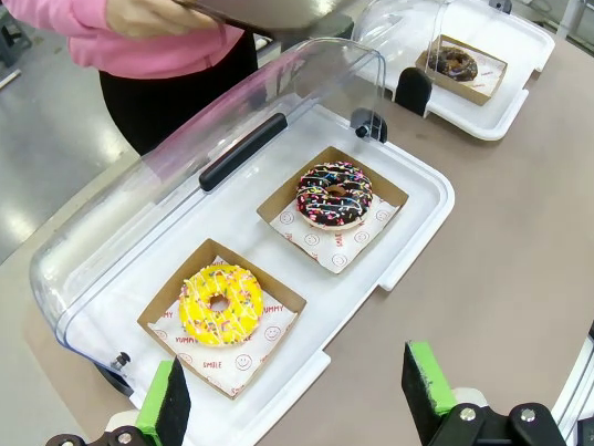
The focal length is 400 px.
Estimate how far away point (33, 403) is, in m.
1.247
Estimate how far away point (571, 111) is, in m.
0.589
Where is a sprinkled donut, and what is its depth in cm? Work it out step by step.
Position in the image: (333, 197)
Edge pixels: (297, 195), (372, 195)
Size in pixels = 372 − 297 = 75 px
Real size ≈ 9.1 cm
Depth = focal length × real size ÷ size in pixels = 400 × 9.1 ÷ 75 = 48.5 cm
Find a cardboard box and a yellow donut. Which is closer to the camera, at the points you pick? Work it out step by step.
Cardboard box: pixel (210, 250), depth ≈ 46.2 cm
Yellow donut: pixel (215, 328), depth ≈ 40.9 cm
Depths: 40.9 < 46.2
Closer: yellow donut
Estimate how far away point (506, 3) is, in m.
0.703
